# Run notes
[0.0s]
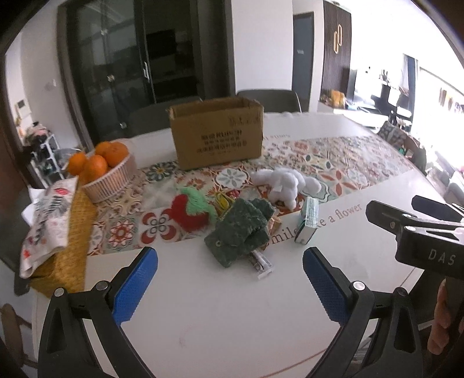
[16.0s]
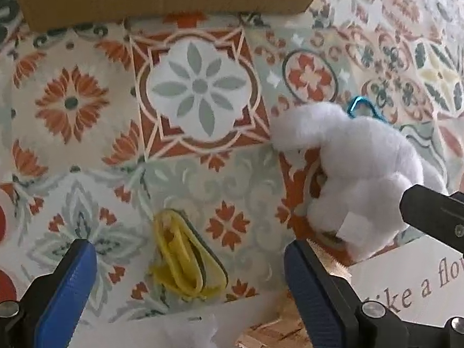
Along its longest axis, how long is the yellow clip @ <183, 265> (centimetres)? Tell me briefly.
It's about 5.6 centimeters long.
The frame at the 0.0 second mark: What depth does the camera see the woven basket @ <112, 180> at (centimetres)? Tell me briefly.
Close to 38.7 centimeters.
